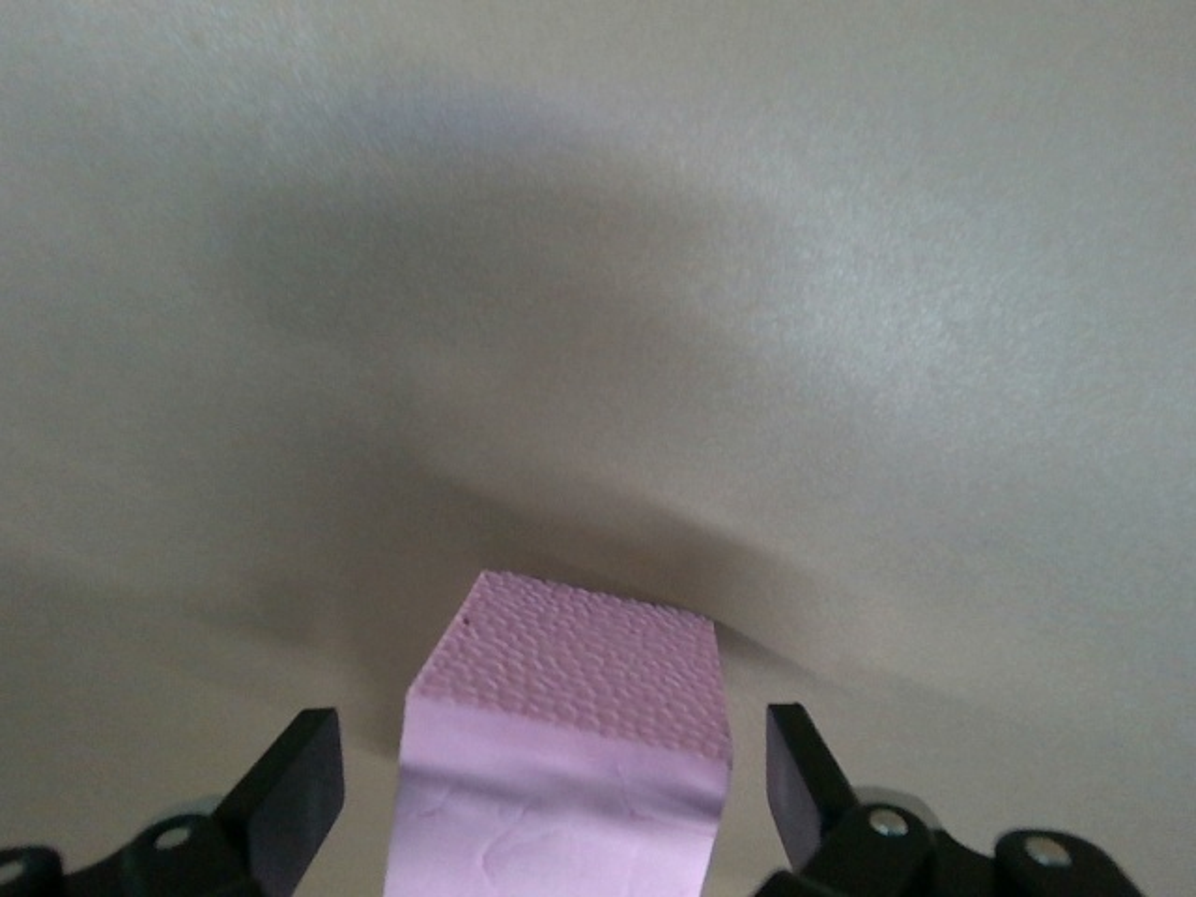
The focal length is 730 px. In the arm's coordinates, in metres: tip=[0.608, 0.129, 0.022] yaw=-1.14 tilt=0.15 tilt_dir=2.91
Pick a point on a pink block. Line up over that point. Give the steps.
Pink block: at (567, 748)
Going straight down, the gripper lands at: (554, 714)
Error right in the picture ≈ 0.007 m
Error up in the picture ≈ 0.015 m (measured in the arm's xy plane; from this camera angle, the point appears below the landing spot)
Picture right, in the arm's axes = (cos(yaw), sin(yaw)) = (cos(-1.14), sin(-1.14)) = (0.418, -0.909)
Picture up, in the arm's axes = (-sin(yaw), cos(yaw)) = (0.909, 0.418)
Move = error right · picture right + error up · picture up = 0.007 · (0.418, -0.909) + 0.015 · (0.909, 0.418) = (0.017, 0.000) m
Goal = tip + move = (0.608, 0.129) + (0.017, 0.000) = (0.625, 0.129) m
Length of the move = √(0.017² + 0.000²) = 0.017 m
Lined up already (within 0.02 m)? 0.017 < 0.02, so yes
